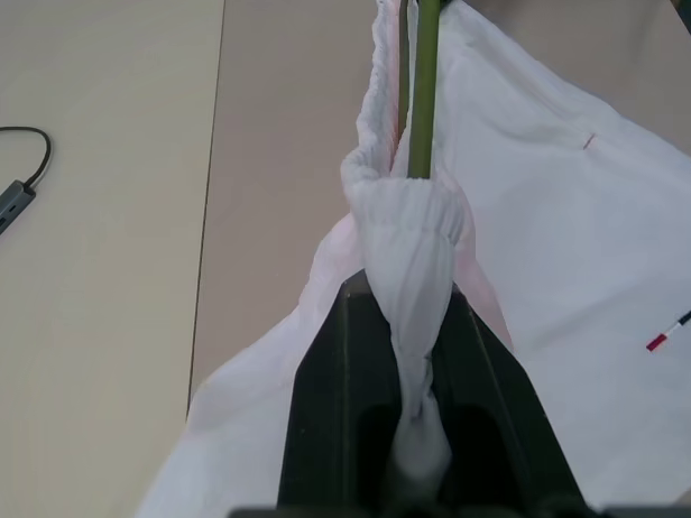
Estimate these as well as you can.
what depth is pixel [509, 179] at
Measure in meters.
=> 0.290
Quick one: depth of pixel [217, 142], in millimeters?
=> 385
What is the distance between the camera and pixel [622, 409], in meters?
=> 0.225
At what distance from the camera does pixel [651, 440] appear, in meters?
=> 0.217
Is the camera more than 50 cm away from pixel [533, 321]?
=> no
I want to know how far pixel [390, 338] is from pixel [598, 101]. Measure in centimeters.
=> 29.7
